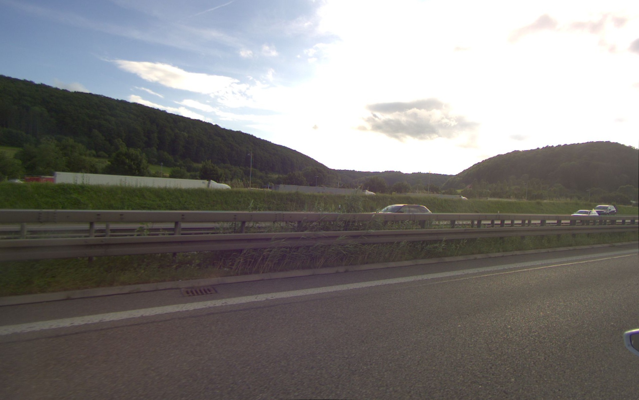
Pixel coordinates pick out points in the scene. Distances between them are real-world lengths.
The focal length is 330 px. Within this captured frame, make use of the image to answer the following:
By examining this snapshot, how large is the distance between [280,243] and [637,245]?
49.5 feet

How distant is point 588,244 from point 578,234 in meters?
1.02

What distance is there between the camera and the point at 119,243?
18.2 ft

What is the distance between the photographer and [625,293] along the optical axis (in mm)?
5804

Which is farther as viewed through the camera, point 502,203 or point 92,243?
point 502,203

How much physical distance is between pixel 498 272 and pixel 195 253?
261 inches

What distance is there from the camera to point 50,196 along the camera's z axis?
21.5 m

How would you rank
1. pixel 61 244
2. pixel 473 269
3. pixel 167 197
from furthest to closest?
pixel 167 197, pixel 473 269, pixel 61 244

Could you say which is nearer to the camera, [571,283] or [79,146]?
[571,283]

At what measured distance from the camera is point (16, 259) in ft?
17.0

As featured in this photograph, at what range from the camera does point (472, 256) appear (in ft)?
31.1

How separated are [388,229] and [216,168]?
68327 millimetres

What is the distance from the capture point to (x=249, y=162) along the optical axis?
37.7m

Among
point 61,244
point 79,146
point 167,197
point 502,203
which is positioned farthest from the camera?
point 79,146

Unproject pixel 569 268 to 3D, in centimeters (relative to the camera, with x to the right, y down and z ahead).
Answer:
(610, 157, 809)

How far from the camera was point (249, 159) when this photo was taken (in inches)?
1487

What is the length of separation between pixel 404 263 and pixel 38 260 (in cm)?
718

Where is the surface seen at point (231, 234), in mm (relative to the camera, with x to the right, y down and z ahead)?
(-1795, 606, 6474)

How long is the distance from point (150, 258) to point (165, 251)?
12.2 inches

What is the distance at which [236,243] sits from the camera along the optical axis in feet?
21.6

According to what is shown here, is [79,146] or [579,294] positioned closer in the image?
[579,294]

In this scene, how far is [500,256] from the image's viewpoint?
9540mm

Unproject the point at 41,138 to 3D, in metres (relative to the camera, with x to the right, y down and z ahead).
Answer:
(-41.93, -9.22, 48.96)
